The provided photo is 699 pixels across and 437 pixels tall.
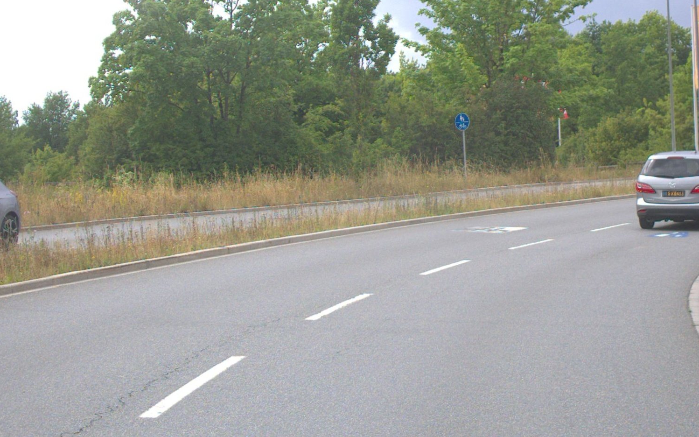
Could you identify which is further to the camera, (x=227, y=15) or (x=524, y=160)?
(x=524, y=160)

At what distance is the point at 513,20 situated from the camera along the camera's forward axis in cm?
6280

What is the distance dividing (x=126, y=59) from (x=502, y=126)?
15.7 m

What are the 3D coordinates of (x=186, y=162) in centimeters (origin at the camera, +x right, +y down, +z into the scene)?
(-532, -181, 5247)

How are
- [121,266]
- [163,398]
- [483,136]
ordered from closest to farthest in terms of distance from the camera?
[163,398] < [121,266] < [483,136]

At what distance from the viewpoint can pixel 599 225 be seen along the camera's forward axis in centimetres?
3386

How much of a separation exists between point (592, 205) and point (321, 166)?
15.4 m

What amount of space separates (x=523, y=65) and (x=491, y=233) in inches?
1270

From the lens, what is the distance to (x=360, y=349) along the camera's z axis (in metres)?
13.0

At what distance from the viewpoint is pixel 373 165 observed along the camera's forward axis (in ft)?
161

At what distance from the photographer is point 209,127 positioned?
54.3m

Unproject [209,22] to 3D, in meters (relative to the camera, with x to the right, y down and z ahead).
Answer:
(-4.47, -6.19, 50.94)

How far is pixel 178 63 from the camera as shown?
50570mm

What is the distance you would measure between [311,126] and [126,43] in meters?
8.18

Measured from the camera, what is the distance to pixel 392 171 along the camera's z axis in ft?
188

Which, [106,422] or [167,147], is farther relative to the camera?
[167,147]

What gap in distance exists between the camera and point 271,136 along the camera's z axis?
176 feet

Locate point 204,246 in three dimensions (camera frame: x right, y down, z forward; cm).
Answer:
(-226, 44, 2504)

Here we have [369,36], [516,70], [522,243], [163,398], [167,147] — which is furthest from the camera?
[516,70]

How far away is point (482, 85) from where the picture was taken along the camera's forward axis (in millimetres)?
59426

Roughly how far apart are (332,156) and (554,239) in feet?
86.9

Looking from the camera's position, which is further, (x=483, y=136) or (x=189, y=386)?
(x=483, y=136)

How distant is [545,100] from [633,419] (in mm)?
53030
